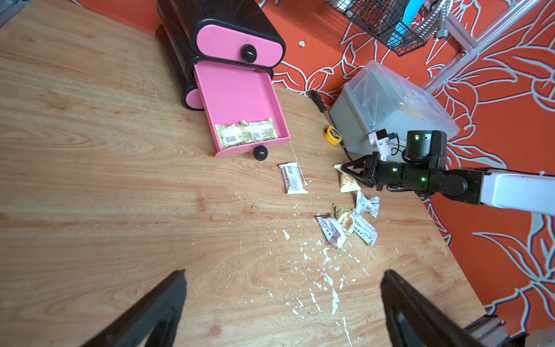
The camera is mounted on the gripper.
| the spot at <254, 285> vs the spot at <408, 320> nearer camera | The spot at <408, 320> |
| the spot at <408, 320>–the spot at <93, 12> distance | 69.4 centimeters |
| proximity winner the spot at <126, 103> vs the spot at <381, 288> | The spot at <381, 288> |
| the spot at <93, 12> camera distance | 42.9 centimeters |
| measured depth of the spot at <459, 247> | 66.8 centimeters |
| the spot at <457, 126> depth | 66.6 centimeters |
